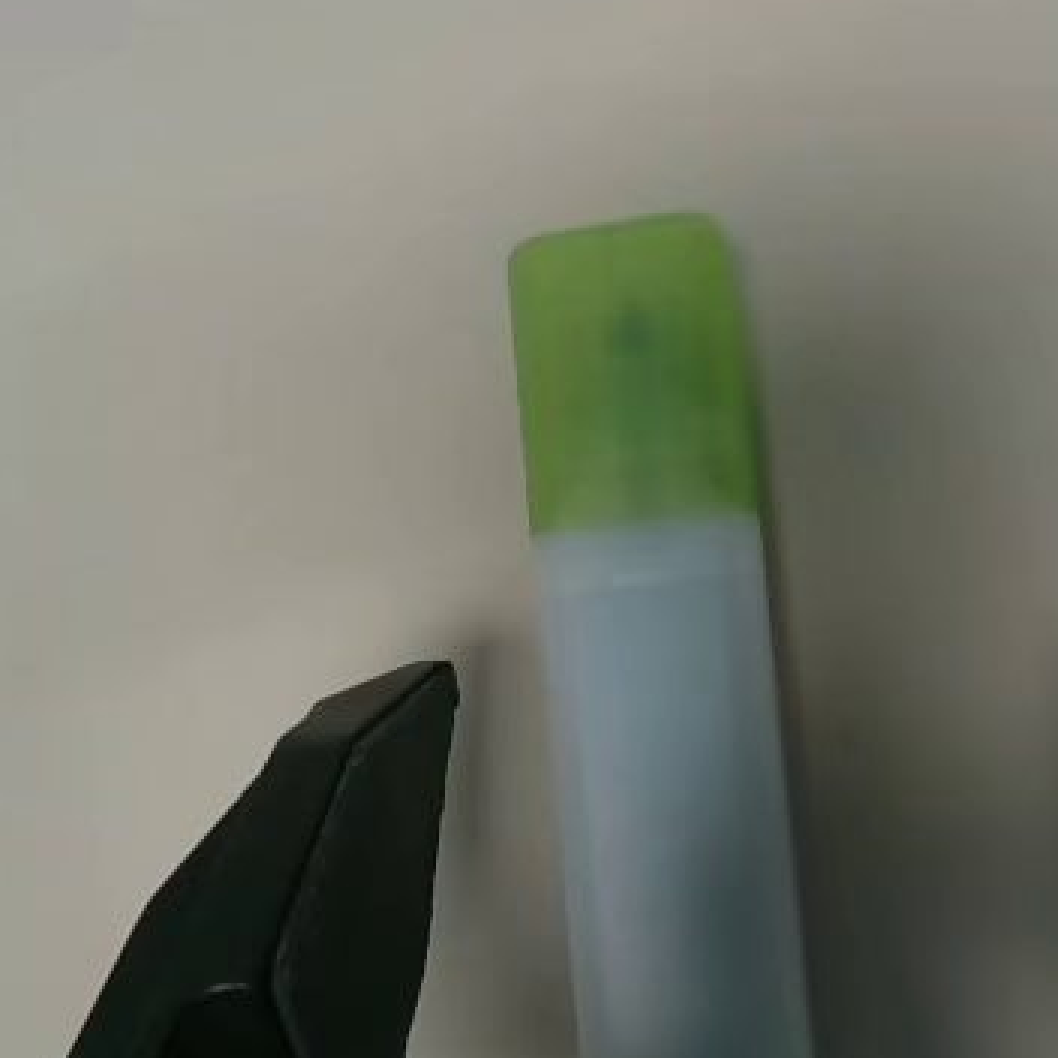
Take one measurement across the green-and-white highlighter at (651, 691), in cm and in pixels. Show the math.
Actual size ≈ 2.5 cm
Opposite edges: (552, 700), (777, 681)
Size in the image = √((777 - 552)² + (700 - 681)²) = 226 px
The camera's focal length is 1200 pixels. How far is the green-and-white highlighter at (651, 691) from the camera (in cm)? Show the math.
Distance = focal length · actual size / size in the image = 1200 · 2.5 / 226 = 13.3 cm
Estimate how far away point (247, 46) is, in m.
0.147
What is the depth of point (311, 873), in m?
0.086
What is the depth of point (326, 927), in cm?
8.7
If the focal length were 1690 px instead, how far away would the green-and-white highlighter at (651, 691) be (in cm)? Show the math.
Distance = focal length · actual size / size in the image = 1690 · 2.5 / 226 = 18.7 cm
